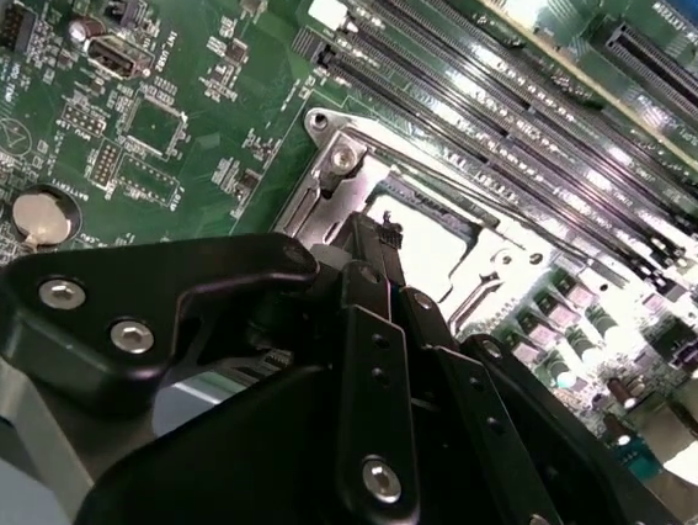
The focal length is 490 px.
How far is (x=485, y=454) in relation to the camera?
76mm

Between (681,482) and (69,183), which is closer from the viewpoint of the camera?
(69,183)

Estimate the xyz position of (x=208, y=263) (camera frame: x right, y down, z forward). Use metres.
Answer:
(-0.027, 0.000, 0.094)

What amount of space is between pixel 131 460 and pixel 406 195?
0.127m

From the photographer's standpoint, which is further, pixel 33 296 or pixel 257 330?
pixel 257 330

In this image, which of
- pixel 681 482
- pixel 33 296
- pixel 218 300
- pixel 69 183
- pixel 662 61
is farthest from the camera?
pixel 681 482

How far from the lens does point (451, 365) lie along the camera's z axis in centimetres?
9.7

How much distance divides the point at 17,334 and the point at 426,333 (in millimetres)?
79

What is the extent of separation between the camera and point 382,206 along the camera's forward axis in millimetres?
165

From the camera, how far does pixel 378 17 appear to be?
142 millimetres

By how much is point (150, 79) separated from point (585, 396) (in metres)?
0.214

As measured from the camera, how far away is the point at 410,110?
15.6 centimetres

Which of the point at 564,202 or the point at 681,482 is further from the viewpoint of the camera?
the point at 681,482

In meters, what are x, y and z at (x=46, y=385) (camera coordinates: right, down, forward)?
(-0.043, 0.018, 0.067)

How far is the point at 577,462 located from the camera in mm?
92

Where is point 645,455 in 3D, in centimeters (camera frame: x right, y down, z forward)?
(13.5, 8.8, 22.3)

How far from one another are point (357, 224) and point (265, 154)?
0.129 ft

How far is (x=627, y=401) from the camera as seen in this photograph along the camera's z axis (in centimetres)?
20.2

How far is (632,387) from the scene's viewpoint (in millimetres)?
211

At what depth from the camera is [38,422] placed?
0.066 meters

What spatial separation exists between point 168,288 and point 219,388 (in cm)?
13.5

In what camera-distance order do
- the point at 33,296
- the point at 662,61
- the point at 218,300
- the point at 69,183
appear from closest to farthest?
the point at 33,296 < the point at 218,300 < the point at 662,61 < the point at 69,183

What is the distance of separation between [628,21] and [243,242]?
132 millimetres
